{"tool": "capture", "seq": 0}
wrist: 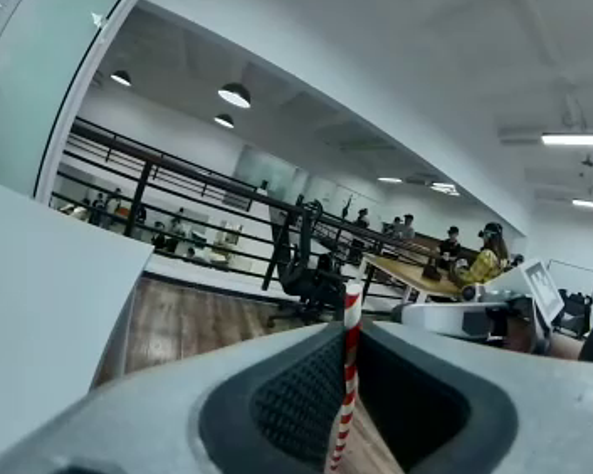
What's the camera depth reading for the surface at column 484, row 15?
5.3 feet
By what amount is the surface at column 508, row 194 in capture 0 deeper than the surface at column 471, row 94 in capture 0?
3.0 feet
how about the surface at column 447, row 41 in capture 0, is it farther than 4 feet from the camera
Yep
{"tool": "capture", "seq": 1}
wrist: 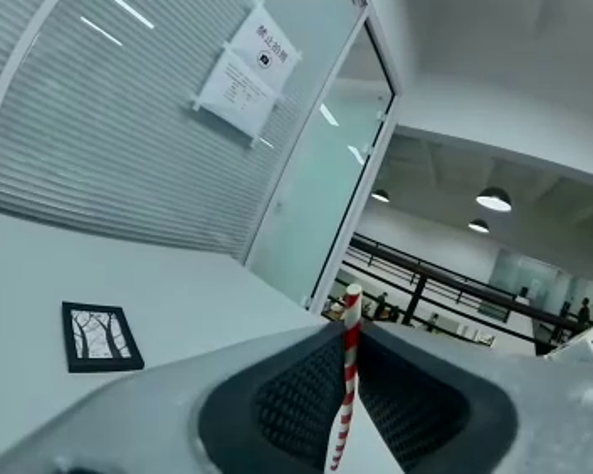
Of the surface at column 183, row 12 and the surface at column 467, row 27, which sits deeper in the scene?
The surface at column 467, row 27
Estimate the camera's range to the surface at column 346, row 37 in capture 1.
3.8 feet
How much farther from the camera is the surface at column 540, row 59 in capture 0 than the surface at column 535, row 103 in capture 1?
0.8 feet
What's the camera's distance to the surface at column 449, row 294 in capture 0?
6.8 feet
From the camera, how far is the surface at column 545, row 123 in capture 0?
8.1 feet
